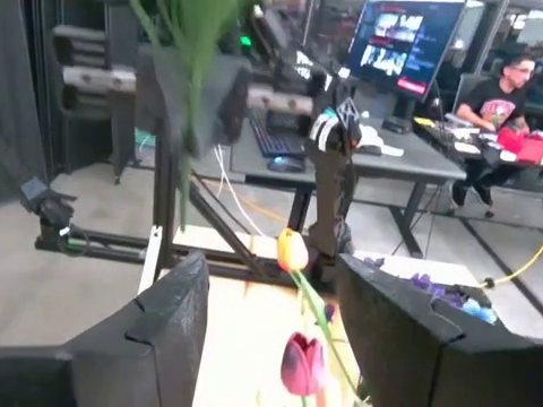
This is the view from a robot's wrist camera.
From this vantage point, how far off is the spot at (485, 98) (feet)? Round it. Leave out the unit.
10
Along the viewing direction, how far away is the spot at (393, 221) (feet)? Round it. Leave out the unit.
10
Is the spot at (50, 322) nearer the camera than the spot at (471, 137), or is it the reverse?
spot at (50, 322)
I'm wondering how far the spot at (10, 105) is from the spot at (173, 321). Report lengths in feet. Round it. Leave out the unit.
8
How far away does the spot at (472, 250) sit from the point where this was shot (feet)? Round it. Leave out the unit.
9
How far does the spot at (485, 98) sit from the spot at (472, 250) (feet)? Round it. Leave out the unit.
4
